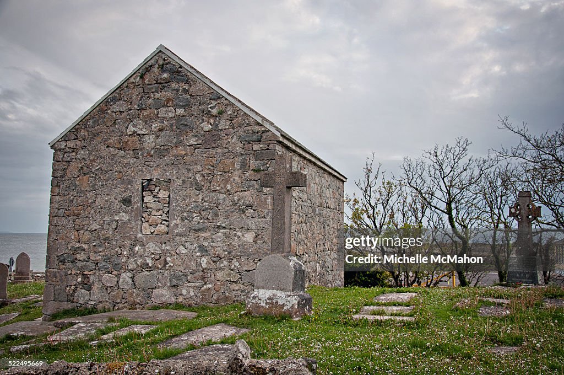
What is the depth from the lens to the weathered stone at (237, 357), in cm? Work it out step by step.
Opposite edges: (247, 344), (231, 372)
Actual size across the line of sight ≈ 30.5 cm
Size in pixels = √((247 - 231)² + (372 - 344)²) = 32 px
Focal length ≈ 440 px
Distance = focal length · actual size / size in pixels = 440 · 30.5 / 32 = 419.4 cm
